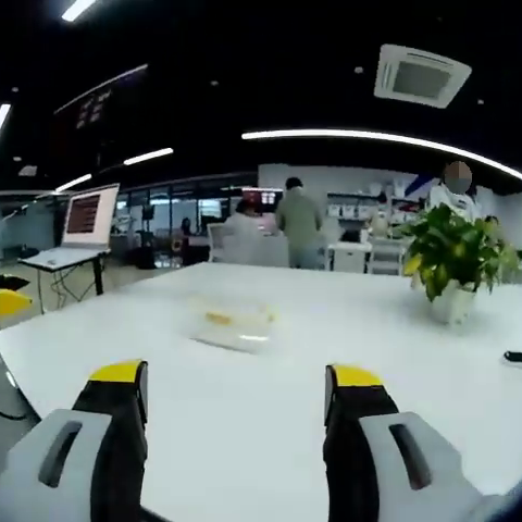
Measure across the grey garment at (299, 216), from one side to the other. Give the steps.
Physical span: about 54.0 cm
Edge pixels: (277, 224), (319, 210)
Span in pixels = sqrt((319 - 277)^2 + (224 - 210)^2) = 44 px
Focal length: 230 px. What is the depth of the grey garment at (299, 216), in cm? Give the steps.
Depth = focal length * physical span / span in pixels = 230 * 54.0 / 44 = 282.3 cm
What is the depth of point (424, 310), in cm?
53.0
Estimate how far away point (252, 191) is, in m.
3.472
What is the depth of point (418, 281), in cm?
70.6
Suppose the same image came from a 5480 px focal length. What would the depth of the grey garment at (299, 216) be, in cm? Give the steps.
Depth = focal length * physical span / span in pixels = 5480 * 54.0 / 44 = 6725.5 cm
